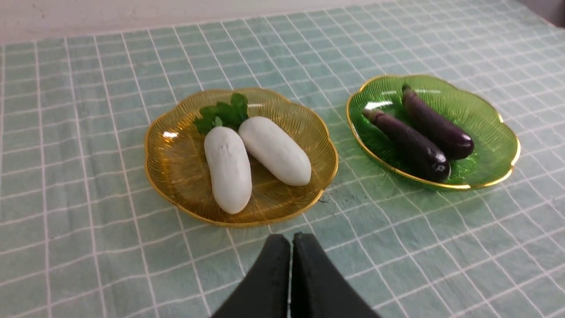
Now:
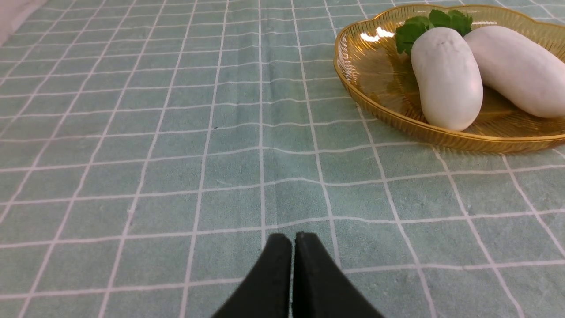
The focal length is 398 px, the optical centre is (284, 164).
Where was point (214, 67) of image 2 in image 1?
[39, 167]
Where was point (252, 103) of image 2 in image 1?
[81, 204]
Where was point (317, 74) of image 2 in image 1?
[135, 163]
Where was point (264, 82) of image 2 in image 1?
[88, 178]
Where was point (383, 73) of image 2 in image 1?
[188, 156]
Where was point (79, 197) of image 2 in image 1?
out of view
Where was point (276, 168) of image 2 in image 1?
[110, 272]
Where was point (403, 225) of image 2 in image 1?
[205, 296]
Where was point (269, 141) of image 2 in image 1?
[101, 244]
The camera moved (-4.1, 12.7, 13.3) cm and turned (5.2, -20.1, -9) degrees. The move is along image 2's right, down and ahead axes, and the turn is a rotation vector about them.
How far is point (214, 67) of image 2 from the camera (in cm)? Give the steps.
In image 1: (39, 167)
Lens distortion: small
Corrected for the turn = (39, 167) rotated by (-5.2, 20.1, 9) degrees = (202, 177)
Shift in y = 177 − 67 = 110 px
Pixels from centre = 177 − 164 = 13 px
Depth = (focal length × move down − pixels from centre × move ahead) ÷ shift = (398 × 12.7 − 13 × 13.3) ÷ 110 = (5054.6 − 172.9) ÷ 110 = 4881.7 ÷ 110 = 44.4 cm
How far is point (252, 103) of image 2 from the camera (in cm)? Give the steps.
In image 1: (81, 204)
Lens distortion: small
Corrected for the turn = (81, 204) rotated by (-5.2, 20.1, 9) degrees = (228, 216)
Shift in y = 216 − 103 = 113 px
Pixels from centre = 216 − 164 = 52 px
Depth = (focal length × move down − pixels from centre × move ahead) ÷ shift = (398 × 12.7 − 52 × 13.3) ÷ 113 = (5054.6 − 691.6) ÷ 113 = 4363 ÷ 113 = 38.6 cm
